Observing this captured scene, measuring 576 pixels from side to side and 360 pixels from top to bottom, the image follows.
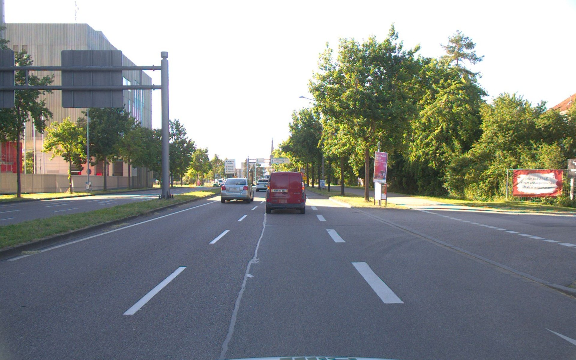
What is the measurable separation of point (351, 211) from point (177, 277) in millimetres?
15929

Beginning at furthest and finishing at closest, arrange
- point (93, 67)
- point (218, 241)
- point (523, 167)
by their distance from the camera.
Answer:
point (523, 167) > point (93, 67) > point (218, 241)

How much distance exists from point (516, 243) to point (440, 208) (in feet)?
40.9

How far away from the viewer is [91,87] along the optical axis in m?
26.2

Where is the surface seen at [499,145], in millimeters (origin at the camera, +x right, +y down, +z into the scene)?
(13793, -2000, 32277)

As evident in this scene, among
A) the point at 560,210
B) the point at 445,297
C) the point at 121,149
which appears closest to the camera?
the point at 445,297

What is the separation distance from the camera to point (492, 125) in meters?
32.9

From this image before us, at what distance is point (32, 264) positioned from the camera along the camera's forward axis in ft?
27.7

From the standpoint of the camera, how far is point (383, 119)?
86.5ft

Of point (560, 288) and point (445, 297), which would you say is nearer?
point (445, 297)

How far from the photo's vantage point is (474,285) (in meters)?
7.15

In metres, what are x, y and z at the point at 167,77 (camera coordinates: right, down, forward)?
(-6.81, -5.17, 26.35)

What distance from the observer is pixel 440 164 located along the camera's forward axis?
41.1 metres

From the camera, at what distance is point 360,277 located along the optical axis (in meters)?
7.62

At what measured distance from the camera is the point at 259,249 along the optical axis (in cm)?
1044

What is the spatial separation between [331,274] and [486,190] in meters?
25.2

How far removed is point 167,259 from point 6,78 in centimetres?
2275

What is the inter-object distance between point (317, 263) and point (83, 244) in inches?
218

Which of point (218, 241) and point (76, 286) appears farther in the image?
point (218, 241)

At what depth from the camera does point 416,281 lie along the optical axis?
7378mm

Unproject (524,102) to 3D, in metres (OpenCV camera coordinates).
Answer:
(15.79, -4.81, 32.94)

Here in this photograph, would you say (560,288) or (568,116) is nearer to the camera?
(560,288)

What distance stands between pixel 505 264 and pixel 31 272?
8.13 meters
